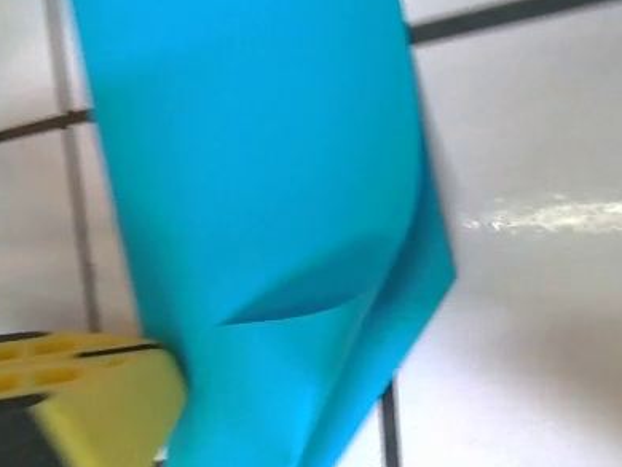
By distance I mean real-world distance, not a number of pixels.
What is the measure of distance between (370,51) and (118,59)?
7.5 cm

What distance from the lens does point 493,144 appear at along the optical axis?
10.7cm

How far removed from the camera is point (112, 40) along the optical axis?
0.535 ft

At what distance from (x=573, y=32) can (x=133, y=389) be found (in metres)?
0.11

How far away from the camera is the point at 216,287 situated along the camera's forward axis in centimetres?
15.1

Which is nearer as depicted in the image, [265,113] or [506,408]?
[506,408]

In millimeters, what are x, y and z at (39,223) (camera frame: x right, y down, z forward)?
(-86, -3, 196)

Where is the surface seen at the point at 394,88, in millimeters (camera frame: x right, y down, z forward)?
(15, -26, 117)

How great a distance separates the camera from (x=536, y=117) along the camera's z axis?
10.3 cm

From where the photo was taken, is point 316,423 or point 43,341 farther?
point 43,341

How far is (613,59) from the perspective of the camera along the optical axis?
0.10m

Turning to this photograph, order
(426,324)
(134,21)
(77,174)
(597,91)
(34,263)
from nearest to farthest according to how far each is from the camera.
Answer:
(597,91), (426,324), (134,21), (77,174), (34,263)

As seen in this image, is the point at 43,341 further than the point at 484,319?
Yes

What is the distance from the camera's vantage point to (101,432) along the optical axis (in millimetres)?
132

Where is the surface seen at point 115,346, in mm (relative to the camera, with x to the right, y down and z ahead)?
(-50, 29, 158)

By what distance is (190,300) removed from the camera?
15.7 centimetres

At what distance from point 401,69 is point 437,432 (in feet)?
0.22

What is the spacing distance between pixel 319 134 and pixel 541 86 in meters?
0.04

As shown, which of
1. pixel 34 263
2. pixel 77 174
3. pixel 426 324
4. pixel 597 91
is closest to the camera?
pixel 597 91

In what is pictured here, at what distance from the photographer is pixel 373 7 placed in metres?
0.12

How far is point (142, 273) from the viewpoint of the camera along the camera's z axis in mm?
168

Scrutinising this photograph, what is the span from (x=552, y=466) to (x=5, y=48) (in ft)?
0.62

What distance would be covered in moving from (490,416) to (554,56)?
2.44 inches
